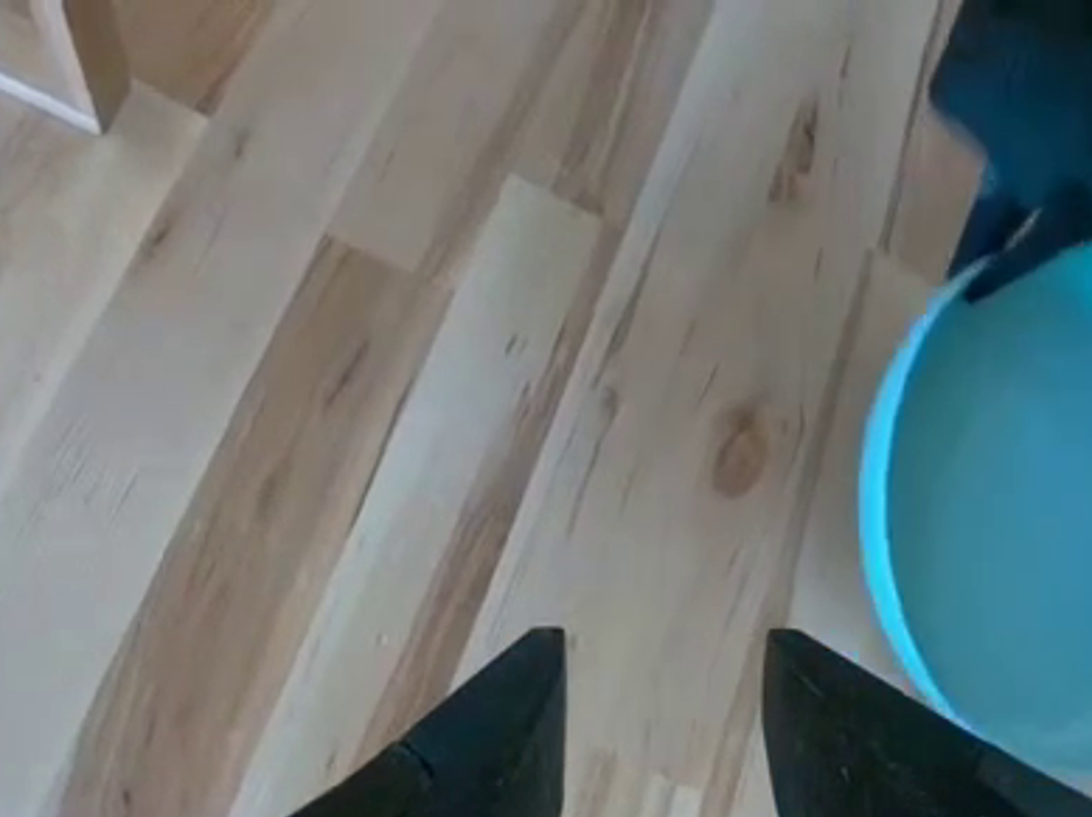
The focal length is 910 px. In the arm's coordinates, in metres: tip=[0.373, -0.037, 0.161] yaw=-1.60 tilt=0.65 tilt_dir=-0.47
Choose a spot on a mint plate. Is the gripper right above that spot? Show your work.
Mint plate: at (1068, 534)
Spot straight below the gripper: (452, 706)
Offset right in the image ≈ 0.235 m
Offset up in the image ≈ 0.067 m
Image right, in the arm's axes = (cos(yaw), sin(yaw)) = (cos(-1.60), sin(-1.60)) = (-0.029, -1.000)
Image up, in the arm's axes = (-sin(yaw), cos(yaw)) = (1.000, -0.029)
Move = offset right × image right + offset up × image up = 0.235 × (-0.029, -1.000) + 0.067 × (1.000, -0.029) = (0.060, -0.237) m
Target = tip + move = (0.373, -0.037) + (0.060, -0.237) = (0.433, -0.274) m
Distance to move = √(0.060² + (-0.237)²) = 0.244 m
Lined up (within 0.02 m)? 0.244 ≥ 0.02, so no
